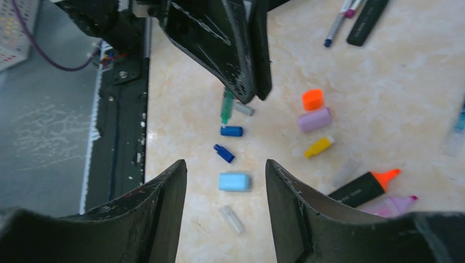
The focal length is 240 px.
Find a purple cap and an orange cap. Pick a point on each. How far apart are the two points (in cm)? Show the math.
Purple cap: pixel (317, 119), depth ~ 30.1 cm
Orange cap: pixel (312, 97), depth ~ 30.2 cm
Offset in the image plane ~ 2.9 cm
Depth offset = 30.2 - 30.1 = 0.1 cm
Straight-line distance = sqrt(offset in the image plane**2 + depth offset**2) = sqrt(2.9**2 + 0.1**2) = 2.9 cm
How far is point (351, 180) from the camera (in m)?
0.284
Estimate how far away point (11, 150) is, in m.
0.522
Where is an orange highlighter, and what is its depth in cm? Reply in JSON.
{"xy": [367, 187], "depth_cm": 26.2}
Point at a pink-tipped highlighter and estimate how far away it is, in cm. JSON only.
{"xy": [391, 206], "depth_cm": 25.0}
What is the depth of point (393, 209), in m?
0.249
